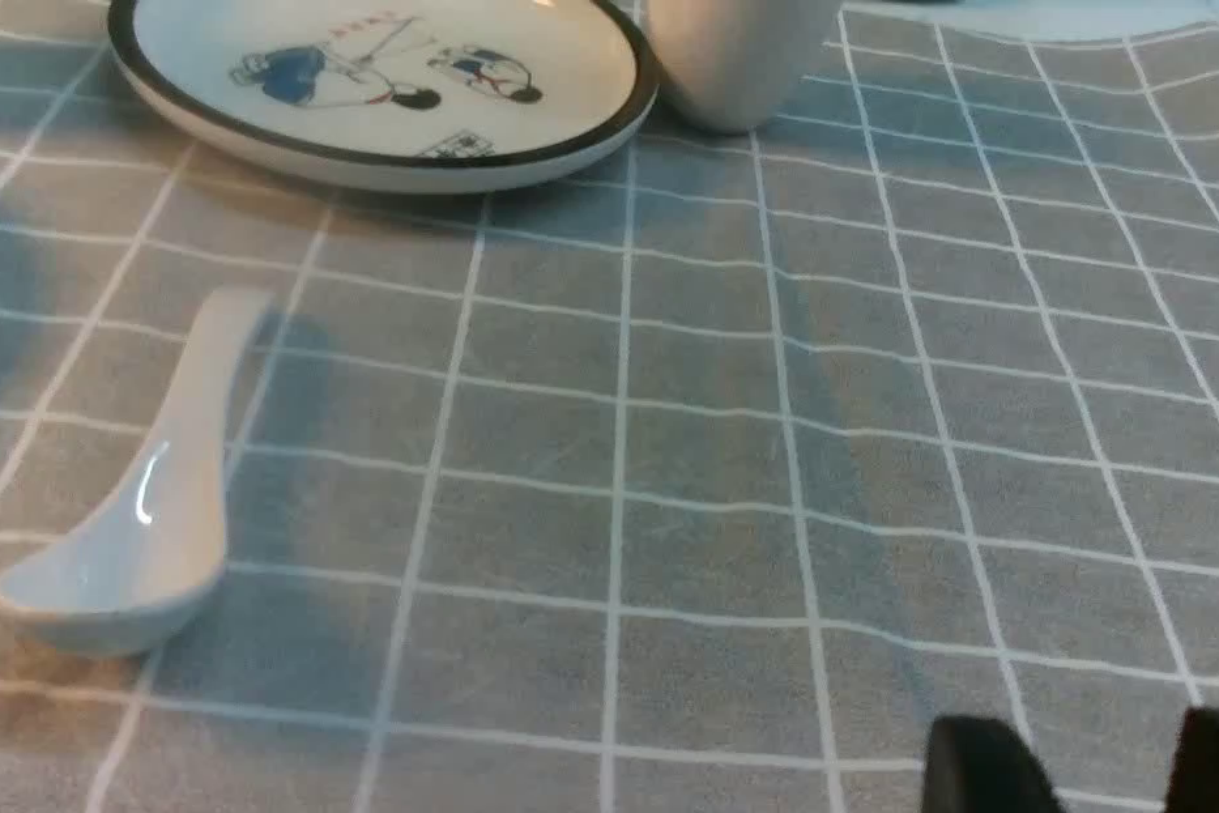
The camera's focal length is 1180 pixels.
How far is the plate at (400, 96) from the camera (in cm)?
40.3
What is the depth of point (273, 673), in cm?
25.6
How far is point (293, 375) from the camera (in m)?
0.326
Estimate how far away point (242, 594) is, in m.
0.270
